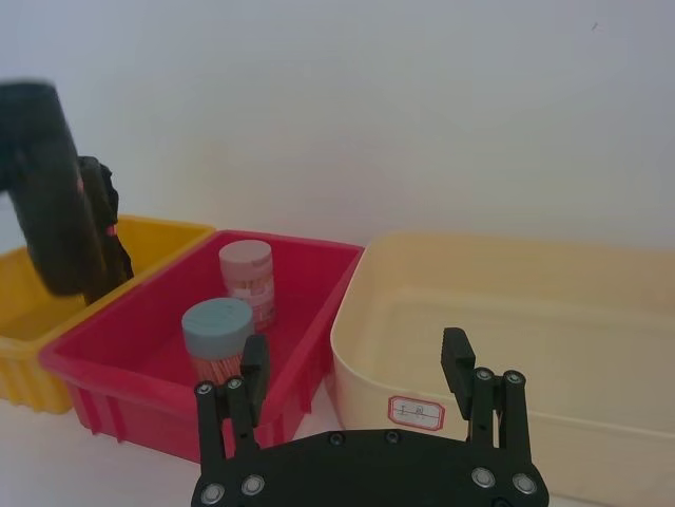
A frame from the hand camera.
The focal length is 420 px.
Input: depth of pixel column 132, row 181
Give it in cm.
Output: 61.6 centimeters
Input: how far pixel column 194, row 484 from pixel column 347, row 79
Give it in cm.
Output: 38.8 centimeters
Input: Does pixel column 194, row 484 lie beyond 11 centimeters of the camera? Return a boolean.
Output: true
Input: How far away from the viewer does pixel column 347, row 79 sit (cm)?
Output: 43.5 centimeters
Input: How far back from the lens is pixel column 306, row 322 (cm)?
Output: 43.2 centimeters
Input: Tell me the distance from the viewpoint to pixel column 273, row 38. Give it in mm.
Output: 443 millimeters
